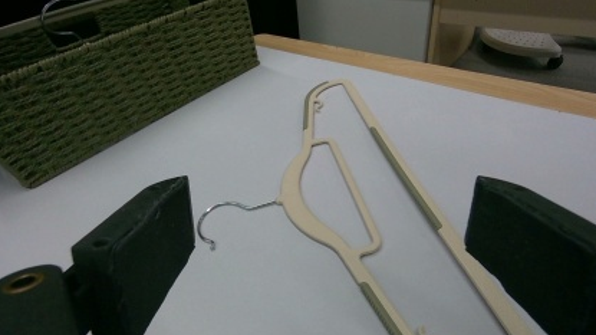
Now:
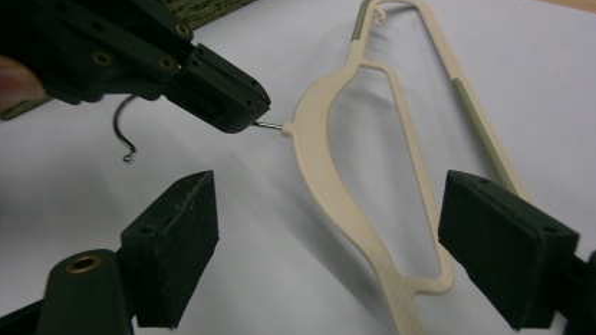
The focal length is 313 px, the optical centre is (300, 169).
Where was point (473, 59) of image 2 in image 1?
[380, 113]
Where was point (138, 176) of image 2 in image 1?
hidden
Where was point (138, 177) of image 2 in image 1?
hidden
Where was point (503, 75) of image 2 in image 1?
[398, 122]
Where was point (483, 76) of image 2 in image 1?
[386, 124]
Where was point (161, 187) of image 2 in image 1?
hidden
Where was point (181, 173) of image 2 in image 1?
hidden
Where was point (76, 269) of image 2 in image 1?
on the gripper
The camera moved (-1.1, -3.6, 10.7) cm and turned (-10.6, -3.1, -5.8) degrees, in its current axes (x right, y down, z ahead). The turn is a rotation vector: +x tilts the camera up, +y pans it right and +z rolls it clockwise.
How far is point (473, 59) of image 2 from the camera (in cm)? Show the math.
Same point in image 1: (380, 113)
Lens distortion: small
Corrected for the turn = (380, 113) rotated by (10.6, 3.1, 5.8) degrees = (412, 59)
Disparity in x = 412 − 473 = -61 px
Pixels from centre = 412 − 300 = 112 px
Depth = (focal length × move right − pixels from centre × move ahead) / disparity = (313 × (-1.1) − 112 × 10.7) / (-61) = (-344.3 − 1198.4) / (-61) = -1542.7 / (-61) = 25.3 cm
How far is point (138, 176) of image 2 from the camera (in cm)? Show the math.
Same point in image 1: hidden, so can't triangulate
Depth ≈ 21.5 cm
